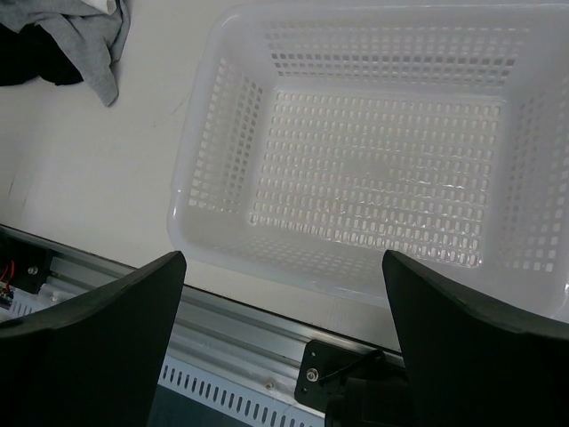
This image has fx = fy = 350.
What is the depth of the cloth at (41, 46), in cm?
54.3
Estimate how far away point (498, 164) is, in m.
0.355
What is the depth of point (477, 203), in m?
0.356
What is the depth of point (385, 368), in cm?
35.0
